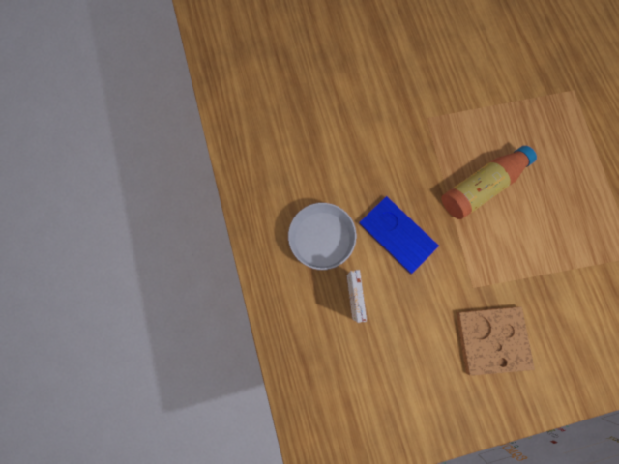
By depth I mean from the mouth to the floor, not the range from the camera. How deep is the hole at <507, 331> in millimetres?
4 mm

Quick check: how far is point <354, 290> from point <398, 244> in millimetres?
122 mm

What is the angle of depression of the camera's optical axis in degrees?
79°

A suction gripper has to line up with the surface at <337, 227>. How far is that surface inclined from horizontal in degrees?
0°

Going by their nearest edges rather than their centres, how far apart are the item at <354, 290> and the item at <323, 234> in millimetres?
17 mm

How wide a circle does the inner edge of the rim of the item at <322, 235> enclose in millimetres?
93 mm

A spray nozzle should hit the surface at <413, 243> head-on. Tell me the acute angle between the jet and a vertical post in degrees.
0°

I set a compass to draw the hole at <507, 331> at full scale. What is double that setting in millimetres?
19 mm

